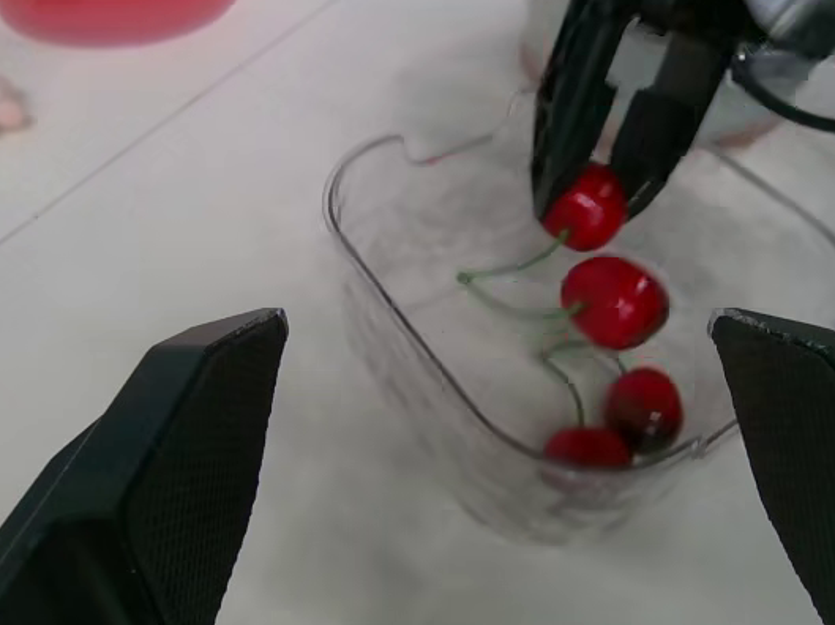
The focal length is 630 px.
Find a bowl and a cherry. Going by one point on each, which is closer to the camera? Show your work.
Bowl: pixel (485, 377), depth ~ 24.9 cm
Cherry: pixel (619, 305), depth ~ 18.6 cm
Comparison: 18.6 < 24.9
Closer: cherry
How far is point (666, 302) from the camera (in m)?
0.19
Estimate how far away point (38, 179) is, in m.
0.31
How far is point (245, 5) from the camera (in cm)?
44.8
